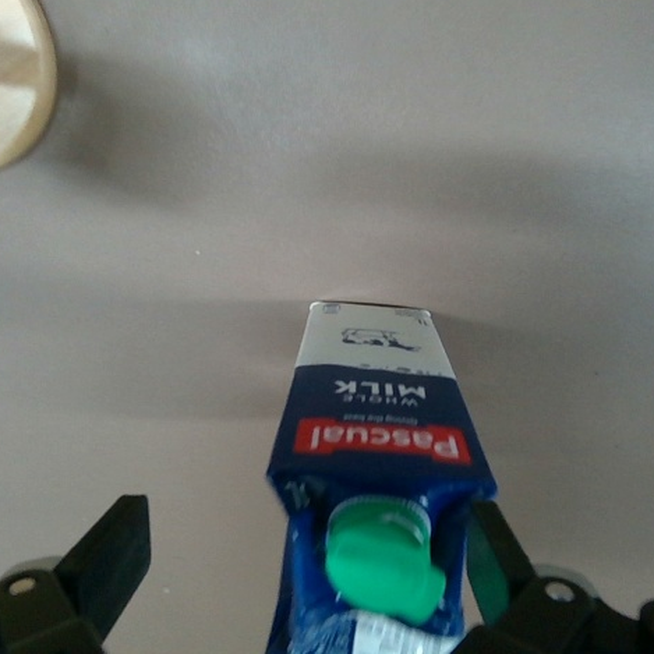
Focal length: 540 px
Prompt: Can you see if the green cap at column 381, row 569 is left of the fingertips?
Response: no

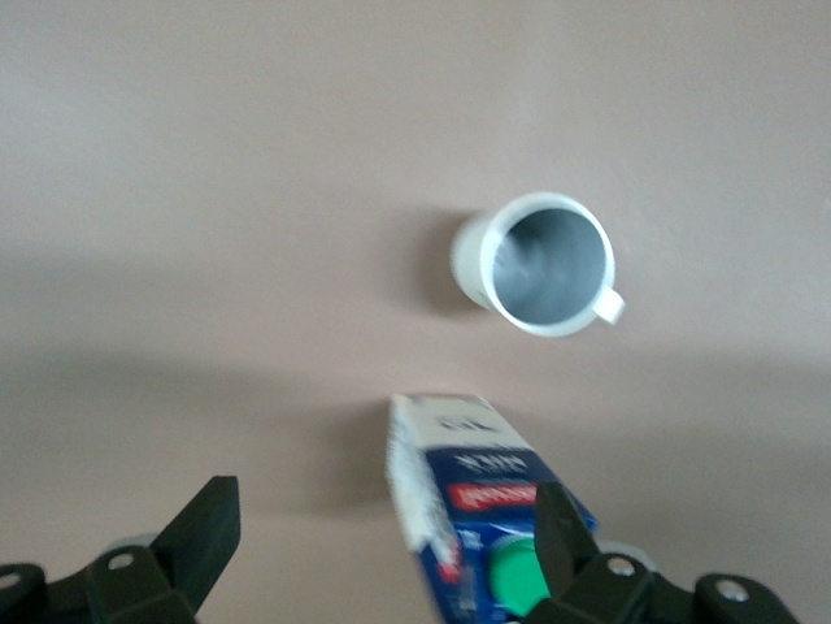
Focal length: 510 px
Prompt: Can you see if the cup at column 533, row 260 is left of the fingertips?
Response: no

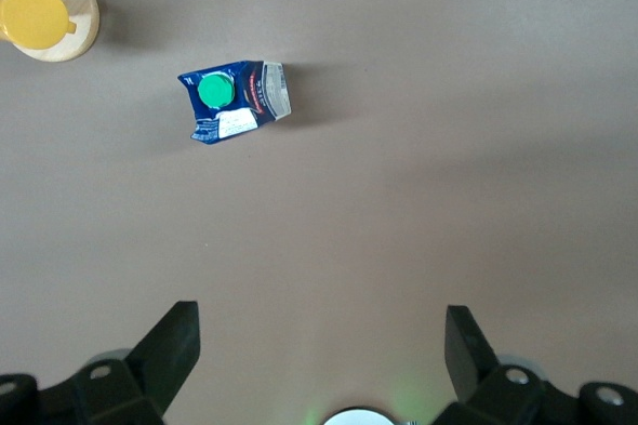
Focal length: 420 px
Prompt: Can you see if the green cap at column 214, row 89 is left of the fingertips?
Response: yes

